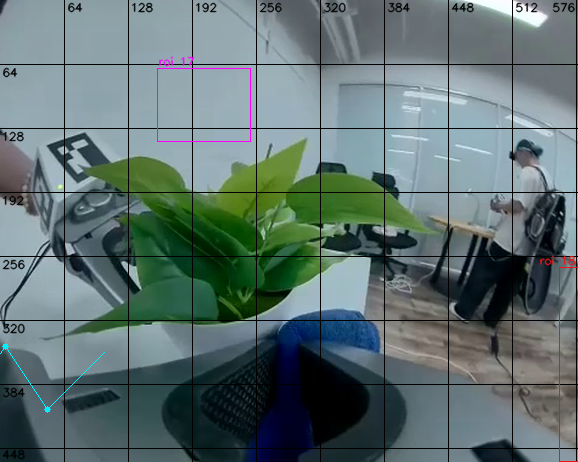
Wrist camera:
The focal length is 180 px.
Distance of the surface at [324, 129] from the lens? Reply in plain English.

I'd estimate 2.35 m.

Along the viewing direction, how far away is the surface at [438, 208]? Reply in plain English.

The camera is 1.95 m from the surface at [438, 208].

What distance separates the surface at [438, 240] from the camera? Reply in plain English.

Roughly 2.03 m from the viewpoint.

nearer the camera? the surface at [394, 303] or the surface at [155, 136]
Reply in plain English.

It looks like the surface at [155, 136] is nearer.

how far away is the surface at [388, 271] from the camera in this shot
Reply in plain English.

1.99 m.

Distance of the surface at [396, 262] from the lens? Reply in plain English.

2.07 m or so.

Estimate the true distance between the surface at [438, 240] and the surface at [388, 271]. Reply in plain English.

Roughly 0.87 m.

